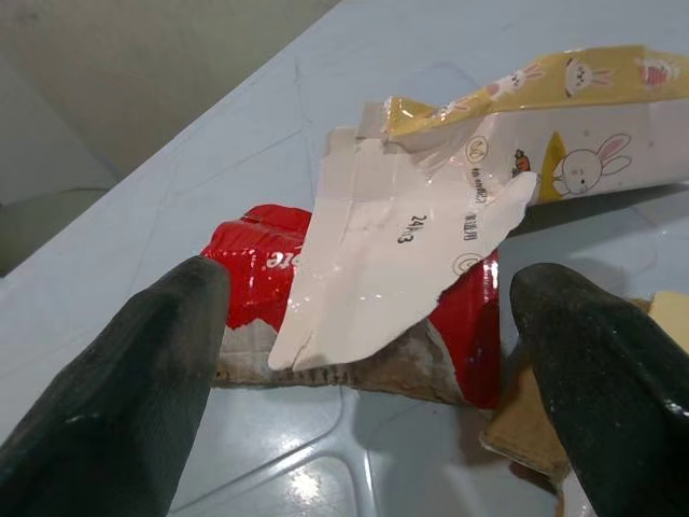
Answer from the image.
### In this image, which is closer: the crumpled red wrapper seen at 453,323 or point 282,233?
crumpled red wrapper seen at 453,323

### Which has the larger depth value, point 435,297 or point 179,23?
point 179,23

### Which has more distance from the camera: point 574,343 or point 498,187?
point 498,187

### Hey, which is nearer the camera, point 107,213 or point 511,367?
point 511,367

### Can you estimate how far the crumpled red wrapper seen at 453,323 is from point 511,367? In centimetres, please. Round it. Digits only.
2

